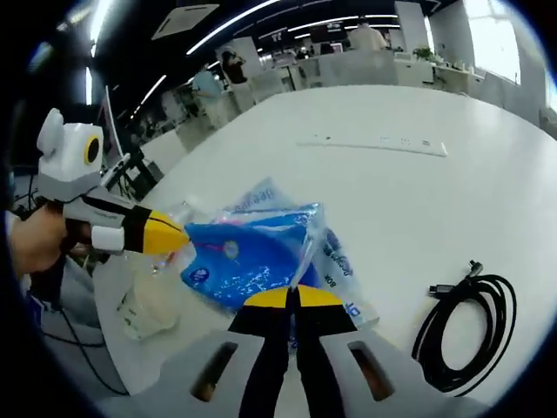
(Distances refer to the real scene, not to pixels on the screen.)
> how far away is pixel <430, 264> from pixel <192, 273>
Best guess: 23.3 cm.
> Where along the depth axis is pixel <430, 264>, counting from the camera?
Maybe 13.0 cm.
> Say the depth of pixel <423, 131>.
Its depth is about 28.4 cm.
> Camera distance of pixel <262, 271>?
About 14.0 cm from the camera.
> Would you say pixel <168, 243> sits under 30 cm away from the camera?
yes
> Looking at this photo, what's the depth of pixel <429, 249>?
Depth: 14.0 cm.
